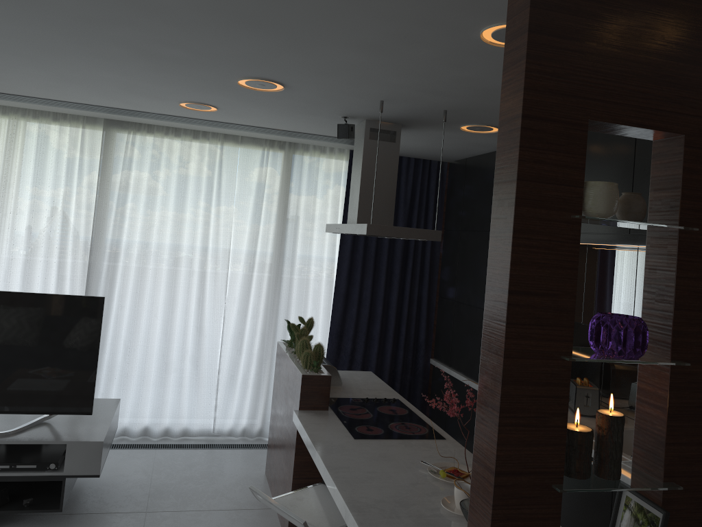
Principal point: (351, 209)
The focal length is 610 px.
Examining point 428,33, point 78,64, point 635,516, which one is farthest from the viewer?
point 78,64

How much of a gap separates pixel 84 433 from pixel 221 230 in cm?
202

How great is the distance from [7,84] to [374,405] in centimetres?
307

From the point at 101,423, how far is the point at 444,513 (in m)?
2.38

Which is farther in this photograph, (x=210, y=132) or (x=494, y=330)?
(x=210, y=132)

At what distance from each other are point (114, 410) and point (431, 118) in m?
2.80

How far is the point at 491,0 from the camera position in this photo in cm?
190

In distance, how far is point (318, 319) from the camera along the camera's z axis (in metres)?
5.32

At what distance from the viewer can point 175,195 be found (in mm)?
5054

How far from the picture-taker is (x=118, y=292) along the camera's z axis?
4929mm

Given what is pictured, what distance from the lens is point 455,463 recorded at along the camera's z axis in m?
2.81

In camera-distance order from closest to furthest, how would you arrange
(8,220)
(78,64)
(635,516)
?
(635,516) < (78,64) < (8,220)

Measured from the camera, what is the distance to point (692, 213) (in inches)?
59.0

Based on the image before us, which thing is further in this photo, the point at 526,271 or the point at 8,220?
the point at 8,220

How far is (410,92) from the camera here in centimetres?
314

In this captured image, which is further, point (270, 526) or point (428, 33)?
point (270, 526)

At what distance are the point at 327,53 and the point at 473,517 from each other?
187 cm

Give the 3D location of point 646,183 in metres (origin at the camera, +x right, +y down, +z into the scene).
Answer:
(1.51, -0.13, 3.10)

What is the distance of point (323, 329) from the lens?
5.34 m

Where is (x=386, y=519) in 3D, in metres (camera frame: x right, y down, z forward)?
(0.13, 1.13, 2.22)

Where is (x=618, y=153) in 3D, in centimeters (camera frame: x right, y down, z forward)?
(147, -31, 333)

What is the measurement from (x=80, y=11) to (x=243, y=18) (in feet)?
2.13

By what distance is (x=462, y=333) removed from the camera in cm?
496
